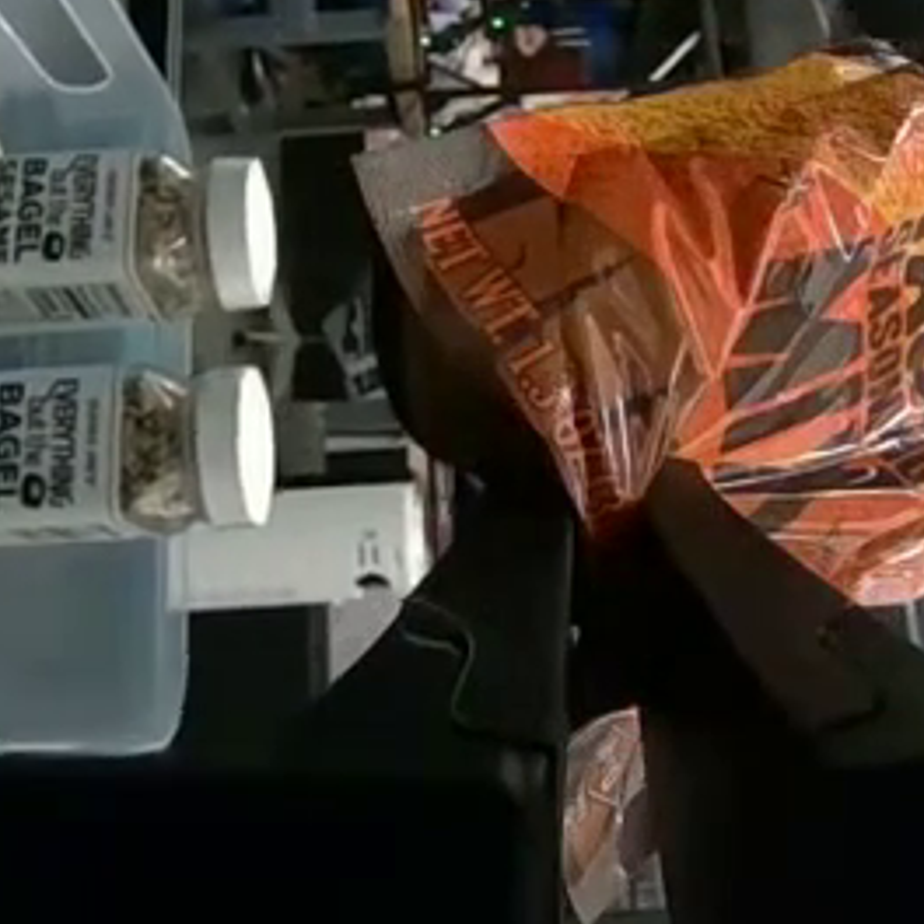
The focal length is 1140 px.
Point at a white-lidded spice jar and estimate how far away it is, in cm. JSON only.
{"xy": [43, 453], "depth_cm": 29.7}
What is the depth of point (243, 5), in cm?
330.3
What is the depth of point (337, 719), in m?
0.061
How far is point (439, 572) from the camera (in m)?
0.080
